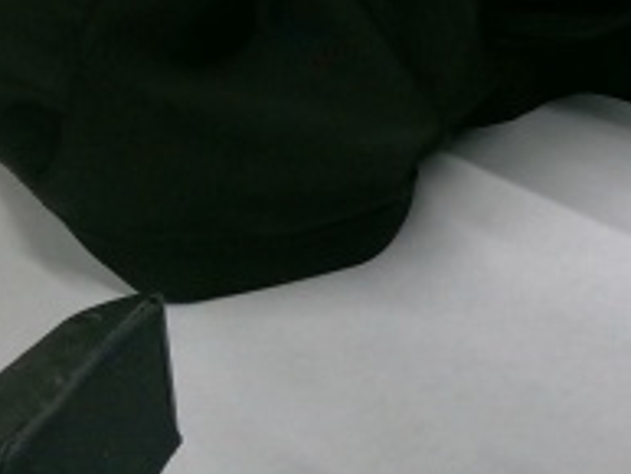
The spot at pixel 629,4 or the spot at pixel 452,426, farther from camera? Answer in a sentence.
The spot at pixel 629,4 is farther.
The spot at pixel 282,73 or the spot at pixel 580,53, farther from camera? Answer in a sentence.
The spot at pixel 580,53 is farther.
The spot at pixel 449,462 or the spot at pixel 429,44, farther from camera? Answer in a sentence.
The spot at pixel 429,44 is farther.
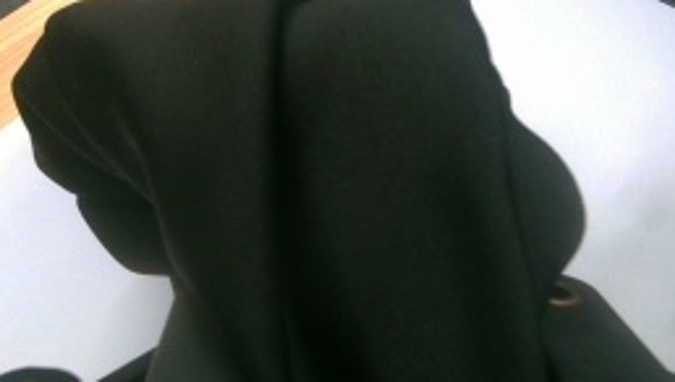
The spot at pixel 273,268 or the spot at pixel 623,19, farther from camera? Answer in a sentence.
The spot at pixel 623,19 is farther.
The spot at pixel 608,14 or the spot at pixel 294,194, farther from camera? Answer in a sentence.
The spot at pixel 608,14 is farther.
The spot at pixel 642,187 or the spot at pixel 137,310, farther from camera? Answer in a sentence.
The spot at pixel 642,187 is farther.
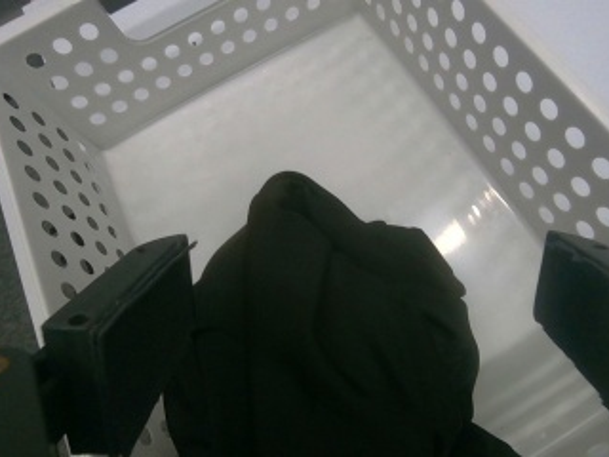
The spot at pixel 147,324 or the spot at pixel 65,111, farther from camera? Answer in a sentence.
The spot at pixel 65,111 is farther.
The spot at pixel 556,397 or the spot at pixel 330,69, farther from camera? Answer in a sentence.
The spot at pixel 330,69 is farther.
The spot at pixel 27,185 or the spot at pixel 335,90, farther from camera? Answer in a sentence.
The spot at pixel 335,90 is farther.
